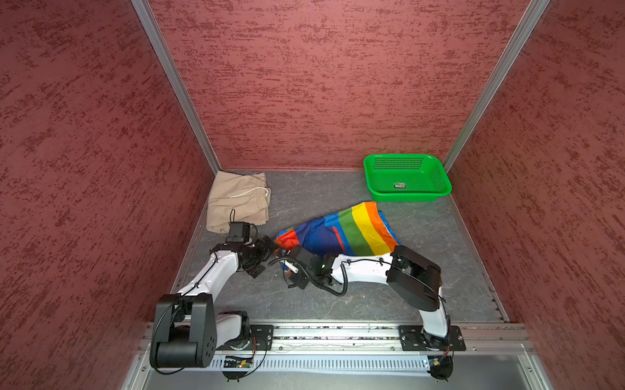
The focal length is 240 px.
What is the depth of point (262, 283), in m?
0.869
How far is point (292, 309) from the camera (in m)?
0.811
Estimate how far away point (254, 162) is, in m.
1.235
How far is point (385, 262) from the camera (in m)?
0.526
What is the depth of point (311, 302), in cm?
82.6
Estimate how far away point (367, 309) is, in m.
0.816
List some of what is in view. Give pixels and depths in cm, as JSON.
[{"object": "green plastic basket", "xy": [419, 178], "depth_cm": 121.2}]
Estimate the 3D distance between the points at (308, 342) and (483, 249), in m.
0.795
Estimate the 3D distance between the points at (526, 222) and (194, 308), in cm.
97.6
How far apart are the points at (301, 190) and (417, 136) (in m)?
0.607
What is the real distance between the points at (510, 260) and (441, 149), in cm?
57.5
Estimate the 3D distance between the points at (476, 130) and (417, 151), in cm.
25.5
